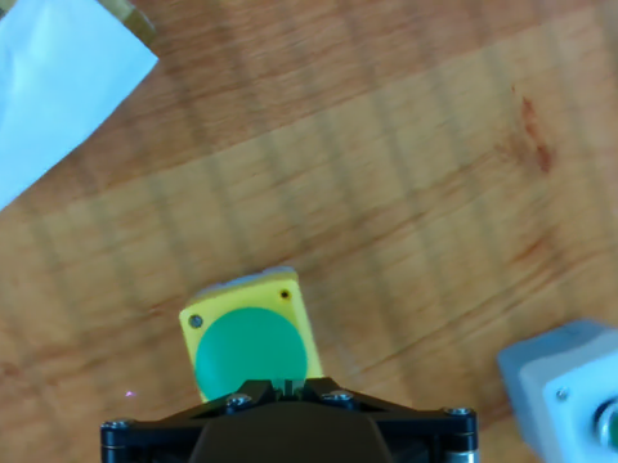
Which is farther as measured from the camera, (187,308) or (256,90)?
(256,90)

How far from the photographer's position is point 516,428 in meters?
0.417

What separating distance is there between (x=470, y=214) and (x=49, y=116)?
0.895 ft

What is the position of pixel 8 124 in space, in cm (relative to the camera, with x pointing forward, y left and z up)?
(32.0, 16.7, 6.0)

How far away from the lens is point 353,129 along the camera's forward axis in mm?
393

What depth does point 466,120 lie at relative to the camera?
39.7 centimetres

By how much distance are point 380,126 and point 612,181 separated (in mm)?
165

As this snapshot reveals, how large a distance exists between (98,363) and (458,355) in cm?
24.9

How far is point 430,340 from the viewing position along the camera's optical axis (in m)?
0.408

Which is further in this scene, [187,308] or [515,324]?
[515,324]

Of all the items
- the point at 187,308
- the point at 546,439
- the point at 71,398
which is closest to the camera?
the point at 187,308

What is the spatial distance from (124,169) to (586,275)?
12.80 inches

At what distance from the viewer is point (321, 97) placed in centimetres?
39.0

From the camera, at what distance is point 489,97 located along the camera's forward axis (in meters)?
0.397

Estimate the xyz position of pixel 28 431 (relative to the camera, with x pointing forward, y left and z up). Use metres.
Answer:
(0.392, 0.191, -0.137)

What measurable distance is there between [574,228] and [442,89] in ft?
0.437

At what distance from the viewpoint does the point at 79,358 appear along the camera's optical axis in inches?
15.40

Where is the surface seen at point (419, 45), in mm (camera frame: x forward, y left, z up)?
(392, -73, 124)

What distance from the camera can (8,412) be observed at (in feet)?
1.280

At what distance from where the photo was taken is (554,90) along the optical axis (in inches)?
15.74

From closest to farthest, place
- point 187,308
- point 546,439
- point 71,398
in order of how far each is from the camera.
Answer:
1. point 187,308
2. point 546,439
3. point 71,398

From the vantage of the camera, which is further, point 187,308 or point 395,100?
point 395,100

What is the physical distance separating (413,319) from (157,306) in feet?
0.580
